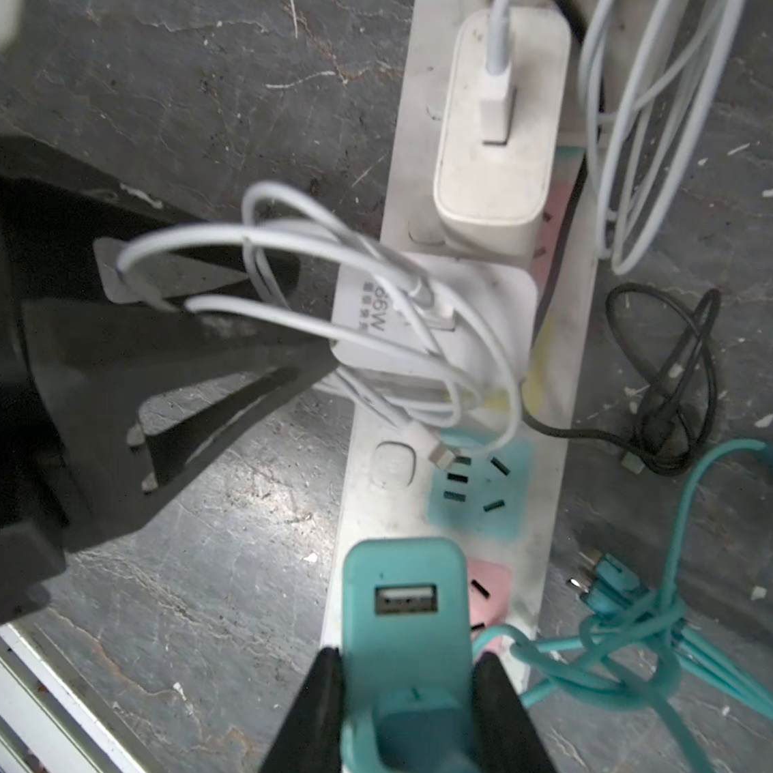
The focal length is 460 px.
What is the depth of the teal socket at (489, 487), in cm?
16.5
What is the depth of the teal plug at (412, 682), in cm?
8.7
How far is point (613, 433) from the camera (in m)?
0.18
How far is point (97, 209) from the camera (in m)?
0.12
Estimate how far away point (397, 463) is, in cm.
16.8
